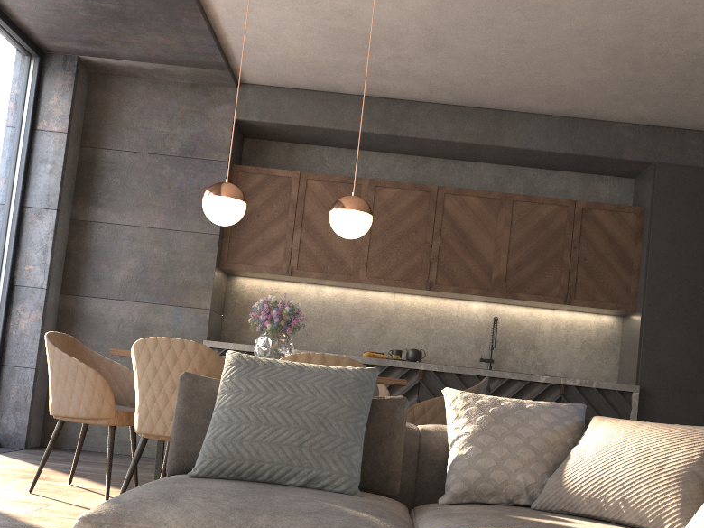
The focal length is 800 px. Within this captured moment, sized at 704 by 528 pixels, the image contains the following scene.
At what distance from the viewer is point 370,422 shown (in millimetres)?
2619

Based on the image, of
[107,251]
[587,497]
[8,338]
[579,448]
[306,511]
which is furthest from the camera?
[107,251]

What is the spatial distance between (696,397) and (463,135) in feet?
9.08

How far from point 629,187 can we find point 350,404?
5085mm

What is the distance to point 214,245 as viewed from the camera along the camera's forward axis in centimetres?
643

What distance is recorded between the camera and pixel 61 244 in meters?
6.37

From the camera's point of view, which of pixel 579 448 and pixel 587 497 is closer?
pixel 587 497

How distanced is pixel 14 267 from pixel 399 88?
10.6 feet

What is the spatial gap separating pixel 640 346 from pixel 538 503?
416cm

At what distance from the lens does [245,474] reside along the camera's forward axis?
2.37m

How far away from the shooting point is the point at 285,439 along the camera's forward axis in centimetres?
240

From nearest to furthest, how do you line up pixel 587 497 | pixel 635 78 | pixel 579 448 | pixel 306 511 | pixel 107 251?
pixel 306 511 < pixel 587 497 < pixel 579 448 < pixel 635 78 < pixel 107 251

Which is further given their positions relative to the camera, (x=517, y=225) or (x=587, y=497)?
(x=517, y=225)

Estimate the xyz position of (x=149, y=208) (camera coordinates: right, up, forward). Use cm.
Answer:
(-161, 43, 649)

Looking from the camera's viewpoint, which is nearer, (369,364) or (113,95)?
(369,364)

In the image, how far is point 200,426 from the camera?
263cm

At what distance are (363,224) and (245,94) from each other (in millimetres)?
2702

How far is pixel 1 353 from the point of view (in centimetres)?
599

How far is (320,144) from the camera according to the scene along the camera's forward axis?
7004 mm

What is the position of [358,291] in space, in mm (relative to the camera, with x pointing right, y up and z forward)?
(59, -234, 6812)

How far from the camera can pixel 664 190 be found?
633 centimetres

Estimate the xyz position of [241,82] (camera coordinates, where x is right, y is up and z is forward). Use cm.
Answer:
(-89, 145, 663)

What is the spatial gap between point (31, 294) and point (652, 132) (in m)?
5.00
